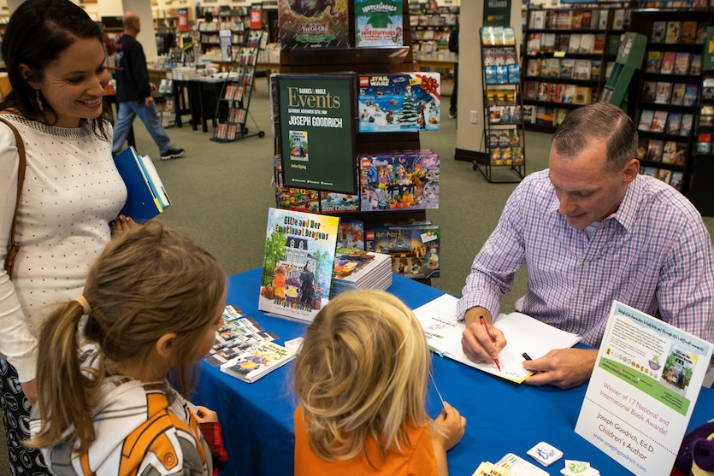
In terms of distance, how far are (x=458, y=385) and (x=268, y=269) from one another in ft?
2.55

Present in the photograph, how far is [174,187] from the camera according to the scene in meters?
6.73

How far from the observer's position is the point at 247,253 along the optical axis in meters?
4.77

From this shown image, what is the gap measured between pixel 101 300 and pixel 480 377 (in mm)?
956

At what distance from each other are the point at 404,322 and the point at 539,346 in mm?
756

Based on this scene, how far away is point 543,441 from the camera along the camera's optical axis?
48.7 inches

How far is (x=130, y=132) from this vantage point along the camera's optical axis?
775cm

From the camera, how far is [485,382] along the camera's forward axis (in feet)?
4.85

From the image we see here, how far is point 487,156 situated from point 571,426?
19.2 feet

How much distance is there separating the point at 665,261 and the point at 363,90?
63.4 inches

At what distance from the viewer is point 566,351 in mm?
1461

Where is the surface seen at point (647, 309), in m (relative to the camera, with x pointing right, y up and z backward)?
(0.90, -0.22, -1.70)

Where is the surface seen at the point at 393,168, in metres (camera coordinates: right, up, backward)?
(0.19, 0.35, -2.87)

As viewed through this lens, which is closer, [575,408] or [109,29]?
[575,408]

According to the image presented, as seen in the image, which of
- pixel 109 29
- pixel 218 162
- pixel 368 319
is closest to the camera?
pixel 368 319

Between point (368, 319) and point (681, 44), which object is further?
point (681, 44)

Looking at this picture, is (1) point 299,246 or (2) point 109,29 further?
(2) point 109,29

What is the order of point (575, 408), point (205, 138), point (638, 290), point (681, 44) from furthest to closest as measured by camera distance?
point (205, 138)
point (681, 44)
point (638, 290)
point (575, 408)

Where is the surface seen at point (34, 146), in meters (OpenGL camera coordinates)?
(-0.79, 0.22, -1.44)

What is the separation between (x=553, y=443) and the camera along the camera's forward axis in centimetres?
123

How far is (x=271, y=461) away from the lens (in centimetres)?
144

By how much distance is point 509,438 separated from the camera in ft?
4.12

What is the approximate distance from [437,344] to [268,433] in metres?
0.54
